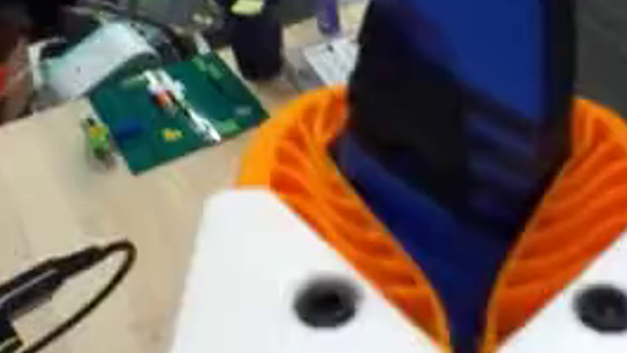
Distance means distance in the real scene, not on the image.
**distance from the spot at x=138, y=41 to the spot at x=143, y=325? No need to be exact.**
507 millimetres

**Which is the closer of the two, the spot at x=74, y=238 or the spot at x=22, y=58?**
the spot at x=74, y=238

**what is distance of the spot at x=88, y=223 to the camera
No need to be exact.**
973 millimetres

